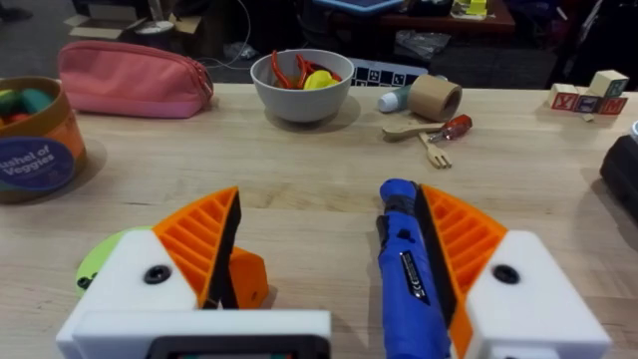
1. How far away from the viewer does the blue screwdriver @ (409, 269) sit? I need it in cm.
29.1 cm
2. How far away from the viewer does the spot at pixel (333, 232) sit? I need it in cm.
37.8 cm
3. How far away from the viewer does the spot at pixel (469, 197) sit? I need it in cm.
41.7 cm
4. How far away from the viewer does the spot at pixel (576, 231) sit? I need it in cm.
37.6 cm
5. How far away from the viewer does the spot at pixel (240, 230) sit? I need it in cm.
38.0 cm
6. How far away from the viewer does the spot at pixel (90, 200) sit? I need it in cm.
41.8 cm
